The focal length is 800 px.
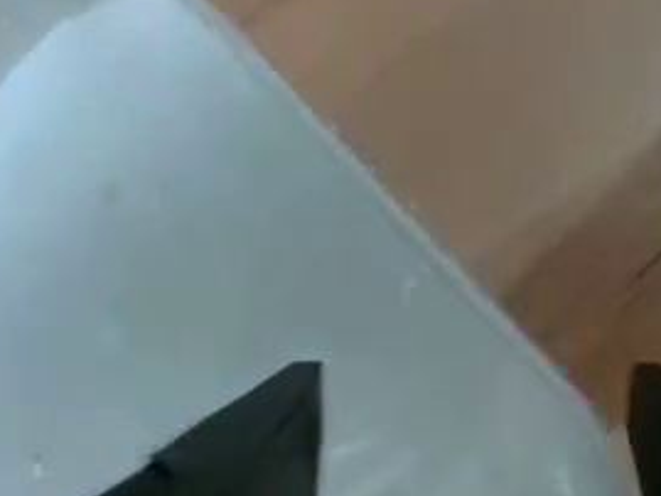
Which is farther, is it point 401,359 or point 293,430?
point 401,359

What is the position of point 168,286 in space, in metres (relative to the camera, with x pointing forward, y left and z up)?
(0.183, 0.036, -0.009)

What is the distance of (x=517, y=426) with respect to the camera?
0.166 m

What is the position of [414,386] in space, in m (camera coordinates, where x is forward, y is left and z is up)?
(0.170, -0.018, -0.030)

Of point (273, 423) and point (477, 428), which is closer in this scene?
point (273, 423)

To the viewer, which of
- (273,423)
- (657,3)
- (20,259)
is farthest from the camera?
(20,259)

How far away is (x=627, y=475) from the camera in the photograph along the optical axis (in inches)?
6.41

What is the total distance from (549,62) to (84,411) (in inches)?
5.10

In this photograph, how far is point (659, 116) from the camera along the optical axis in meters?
0.160

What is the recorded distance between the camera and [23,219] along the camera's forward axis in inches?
7.42

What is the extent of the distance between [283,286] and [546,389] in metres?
0.061

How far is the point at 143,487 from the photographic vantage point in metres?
0.070

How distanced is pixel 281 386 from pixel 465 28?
0.334ft

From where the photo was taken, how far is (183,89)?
0.581 ft

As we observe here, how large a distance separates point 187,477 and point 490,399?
107 mm

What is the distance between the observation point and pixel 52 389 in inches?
7.46

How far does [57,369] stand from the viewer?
18.9 cm

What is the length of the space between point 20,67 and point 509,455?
138 millimetres

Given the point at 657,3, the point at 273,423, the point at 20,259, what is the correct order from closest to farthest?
1. the point at 273,423
2. the point at 657,3
3. the point at 20,259

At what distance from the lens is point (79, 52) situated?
182 millimetres

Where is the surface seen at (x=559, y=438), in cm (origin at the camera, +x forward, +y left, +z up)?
(16.5, -4.9, -4.1)

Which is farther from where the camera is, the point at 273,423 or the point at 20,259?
the point at 20,259

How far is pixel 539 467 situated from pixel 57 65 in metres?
0.137
